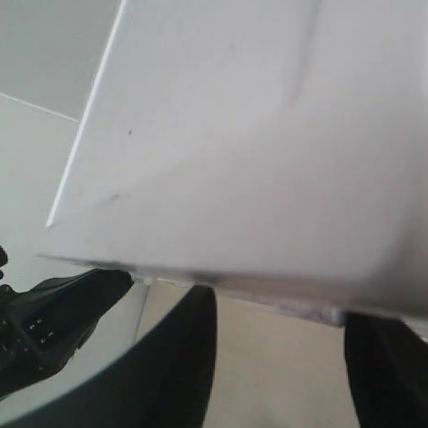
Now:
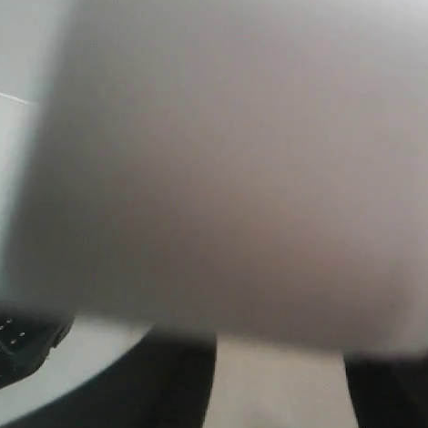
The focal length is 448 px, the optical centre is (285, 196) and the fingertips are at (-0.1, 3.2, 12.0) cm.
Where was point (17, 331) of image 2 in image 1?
[46, 330]
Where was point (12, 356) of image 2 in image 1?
[41, 355]
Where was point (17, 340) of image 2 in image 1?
[46, 339]
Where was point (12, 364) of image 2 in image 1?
[39, 363]
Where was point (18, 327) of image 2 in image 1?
[48, 327]
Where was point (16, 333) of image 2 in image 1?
[45, 333]
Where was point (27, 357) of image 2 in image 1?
[55, 356]
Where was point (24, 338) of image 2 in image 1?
[51, 338]
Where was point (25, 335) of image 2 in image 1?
[53, 335]
